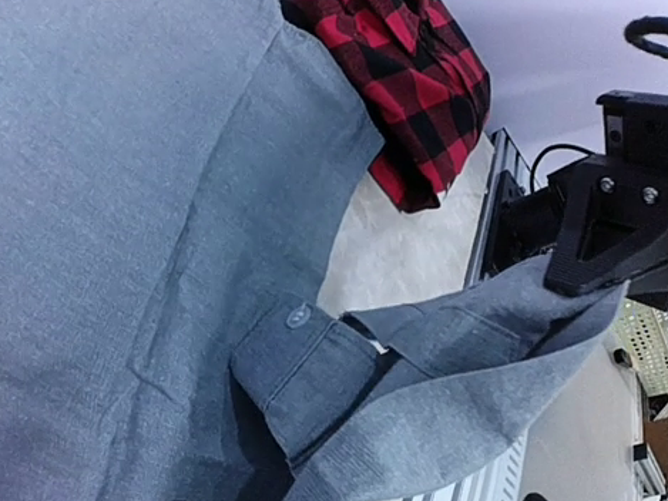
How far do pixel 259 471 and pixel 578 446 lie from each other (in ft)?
1.45

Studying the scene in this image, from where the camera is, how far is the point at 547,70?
2.017ft

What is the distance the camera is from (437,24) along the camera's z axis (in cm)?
51.1

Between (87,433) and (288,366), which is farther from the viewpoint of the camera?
(288,366)

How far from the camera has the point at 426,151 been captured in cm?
37.4

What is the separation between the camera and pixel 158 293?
0.21 m

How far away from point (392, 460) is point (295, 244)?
6.43 inches

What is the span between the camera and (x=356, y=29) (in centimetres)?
38.6

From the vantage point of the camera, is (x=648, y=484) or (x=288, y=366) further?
(x=648, y=484)

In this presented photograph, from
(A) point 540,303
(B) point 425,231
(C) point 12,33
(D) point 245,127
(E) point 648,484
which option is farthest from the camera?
(E) point 648,484

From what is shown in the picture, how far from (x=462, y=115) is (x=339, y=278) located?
0.22m

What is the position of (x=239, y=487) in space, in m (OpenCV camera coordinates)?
(-0.042, 0.105, 0.204)

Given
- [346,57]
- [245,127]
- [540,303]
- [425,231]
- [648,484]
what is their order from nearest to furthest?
[540,303]
[245,127]
[346,57]
[425,231]
[648,484]

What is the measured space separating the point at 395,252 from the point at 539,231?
218 mm

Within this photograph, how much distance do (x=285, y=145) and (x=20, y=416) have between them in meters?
0.22

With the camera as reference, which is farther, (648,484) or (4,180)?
(648,484)

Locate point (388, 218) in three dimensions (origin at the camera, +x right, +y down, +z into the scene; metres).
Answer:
(0.041, -0.024, 0.379)

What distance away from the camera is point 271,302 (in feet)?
0.86

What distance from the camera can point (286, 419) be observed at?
0.636 ft

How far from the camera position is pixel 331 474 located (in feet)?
0.50

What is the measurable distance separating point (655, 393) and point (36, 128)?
3.604ft

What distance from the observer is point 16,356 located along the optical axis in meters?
0.16

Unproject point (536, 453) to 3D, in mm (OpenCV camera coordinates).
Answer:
(188, 188, 416)
